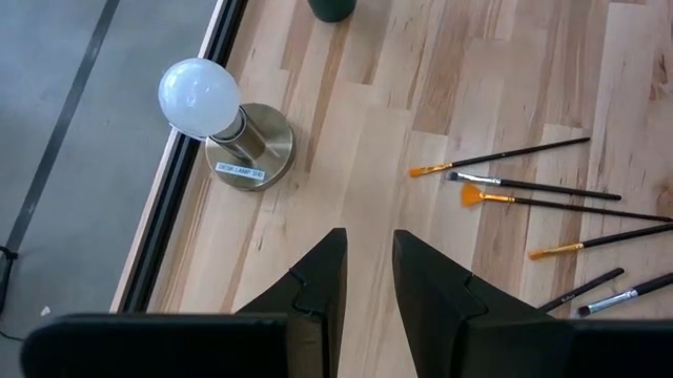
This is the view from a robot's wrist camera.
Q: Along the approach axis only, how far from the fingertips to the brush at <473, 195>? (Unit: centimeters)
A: Still 21.5 cm.
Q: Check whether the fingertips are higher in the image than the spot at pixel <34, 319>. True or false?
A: True.
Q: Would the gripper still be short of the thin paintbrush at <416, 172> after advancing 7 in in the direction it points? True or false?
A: true
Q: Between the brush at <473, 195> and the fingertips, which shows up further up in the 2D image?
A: The brush at <473, 195> is further up in the 2D image.
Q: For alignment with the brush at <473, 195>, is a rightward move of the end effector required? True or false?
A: true
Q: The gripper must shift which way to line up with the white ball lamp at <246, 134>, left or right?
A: Hmm, left.
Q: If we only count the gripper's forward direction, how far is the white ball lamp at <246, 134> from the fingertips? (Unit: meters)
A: Roughly 0.216 m.
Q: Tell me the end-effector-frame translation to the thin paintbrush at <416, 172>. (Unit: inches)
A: The gripper should go 2.7 in to the right, 1.7 in down and 9.3 in forward.
